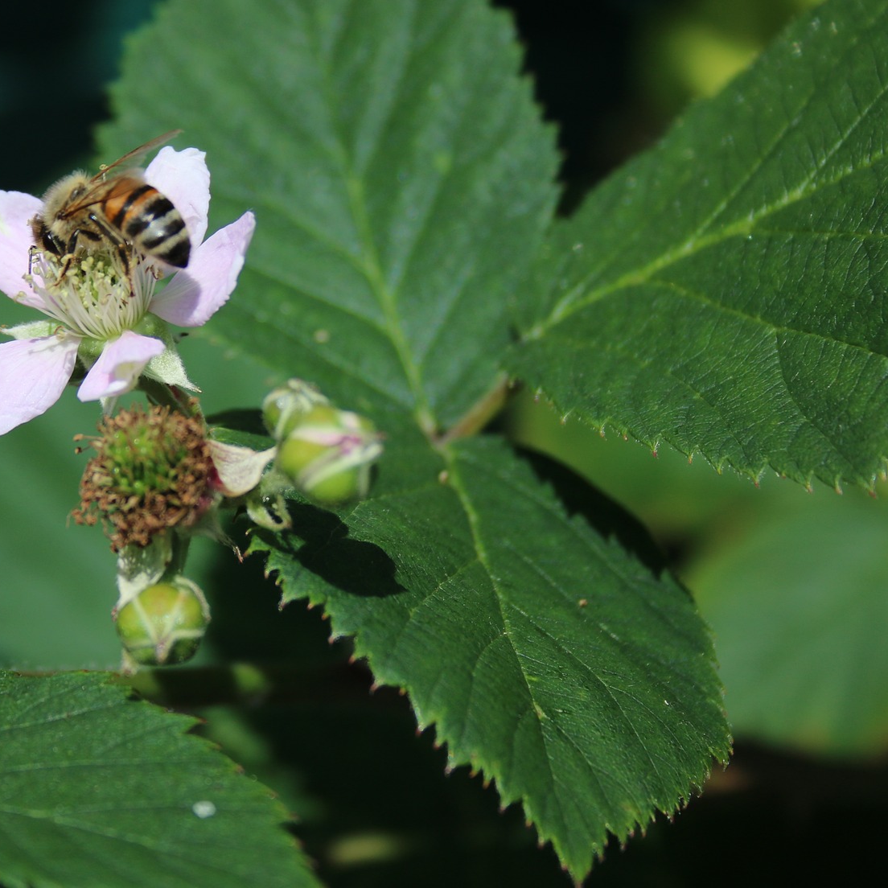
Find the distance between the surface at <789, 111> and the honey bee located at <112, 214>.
~5.6 cm

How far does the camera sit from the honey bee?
~15.6 cm

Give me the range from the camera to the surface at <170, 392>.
~14.3 cm

